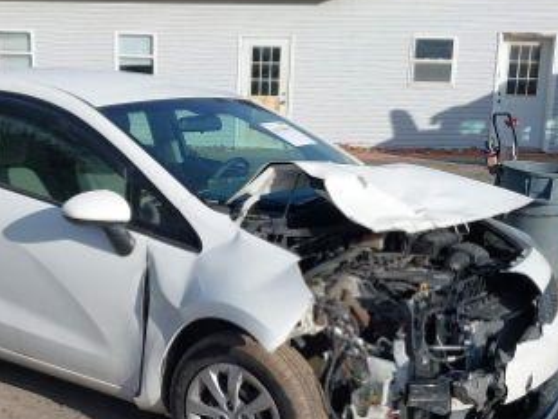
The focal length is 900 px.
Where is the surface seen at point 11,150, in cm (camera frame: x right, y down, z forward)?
(-133, -29, 440)

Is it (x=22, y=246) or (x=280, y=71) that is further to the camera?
(x=280, y=71)

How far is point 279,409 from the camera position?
3.55 metres

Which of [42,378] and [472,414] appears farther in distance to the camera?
[42,378]

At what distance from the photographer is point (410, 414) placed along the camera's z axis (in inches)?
143

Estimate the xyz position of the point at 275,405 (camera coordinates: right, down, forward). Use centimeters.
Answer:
(-1, 78, 356)

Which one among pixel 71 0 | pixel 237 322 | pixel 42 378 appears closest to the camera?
pixel 237 322

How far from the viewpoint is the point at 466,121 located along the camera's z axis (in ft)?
62.3

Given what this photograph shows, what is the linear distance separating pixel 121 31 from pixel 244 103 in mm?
14467

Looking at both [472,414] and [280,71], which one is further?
[280,71]

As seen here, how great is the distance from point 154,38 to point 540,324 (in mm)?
15976

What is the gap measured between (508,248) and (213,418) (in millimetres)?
1709

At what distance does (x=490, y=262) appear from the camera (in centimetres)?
426

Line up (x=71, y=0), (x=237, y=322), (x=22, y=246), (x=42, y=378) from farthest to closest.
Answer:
(x=71, y=0)
(x=42, y=378)
(x=22, y=246)
(x=237, y=322)

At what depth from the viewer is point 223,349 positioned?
364 cm

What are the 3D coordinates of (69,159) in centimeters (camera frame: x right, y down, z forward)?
(-99, -23, 421)

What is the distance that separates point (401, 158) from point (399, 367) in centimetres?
1471

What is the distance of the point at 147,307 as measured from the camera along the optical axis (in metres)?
3.87

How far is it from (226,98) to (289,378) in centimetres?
209

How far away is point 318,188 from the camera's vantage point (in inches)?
158

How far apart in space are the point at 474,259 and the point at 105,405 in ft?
6.61

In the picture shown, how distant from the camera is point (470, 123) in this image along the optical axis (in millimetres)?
18967

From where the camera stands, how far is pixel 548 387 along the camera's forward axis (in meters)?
4.06
